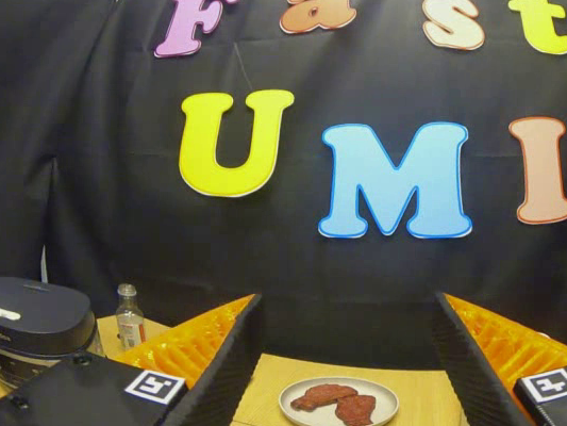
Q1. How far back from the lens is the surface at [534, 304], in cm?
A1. 63.8 cm

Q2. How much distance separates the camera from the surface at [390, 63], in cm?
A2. 75.8 cm

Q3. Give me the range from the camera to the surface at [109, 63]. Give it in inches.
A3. 37.6 in

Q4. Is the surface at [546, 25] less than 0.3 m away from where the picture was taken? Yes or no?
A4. no

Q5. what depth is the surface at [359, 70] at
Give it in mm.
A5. 777 mm

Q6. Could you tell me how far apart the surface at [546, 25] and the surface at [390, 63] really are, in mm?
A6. 556 mm

